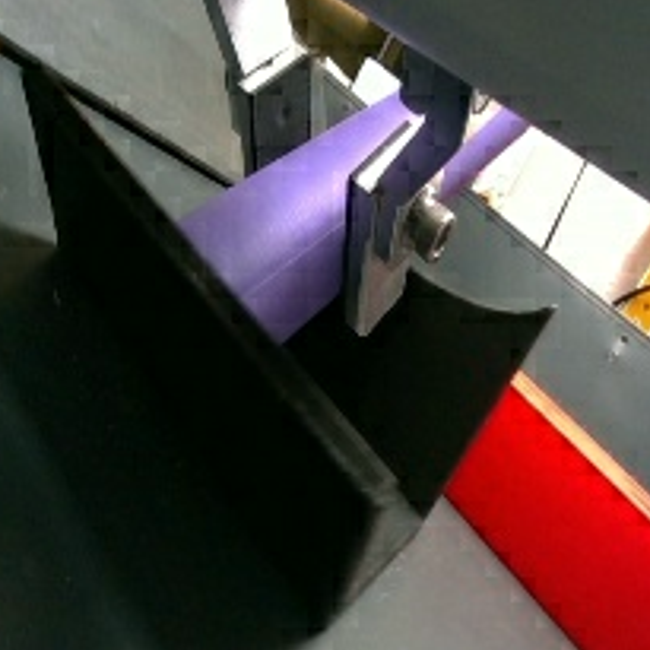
I'd like the distance from the camera to pixel (x=160, y=337). Report lengths in centimetres. Just the number.
11.4
Please compute the straight-line distance between pixel (x=160, y=337) and pixel (x=569, y=302). Report lengths in centimetres. Just the number.
54.6
Pixel (x=420, y=600) and pixel (x=569, y=302): how much farther off is the second one? Report lengths in centimetres. Just the number.
41.7
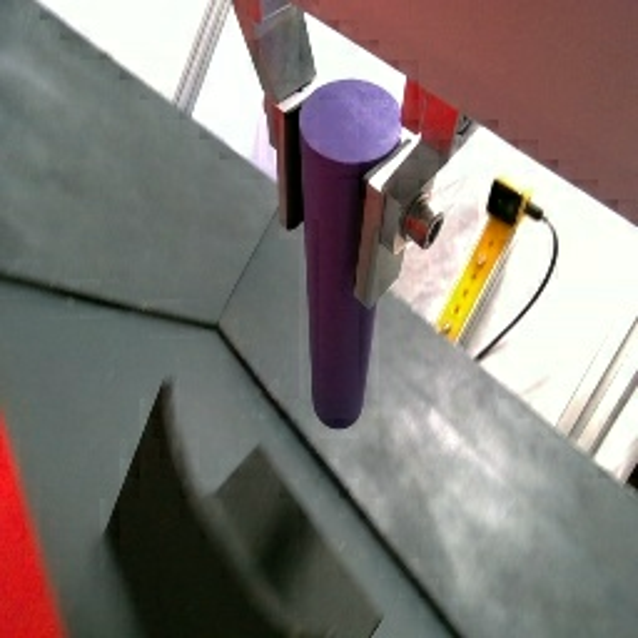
I'd like the distance from the camera to pixel (x=547, y=327). Report lengths in centimetres. Just the number.
51.0
Please compute the straight-line distance between pixel (x=242, y=474) and pixel (x=609, y=342). Report lengths in centimetres. Just the number.
42.4
Pixel (x=242, y=474) and pixel (x=609, y=342): how much farther off is the second one? Report lengths in centimetres. Just the number.
16.2
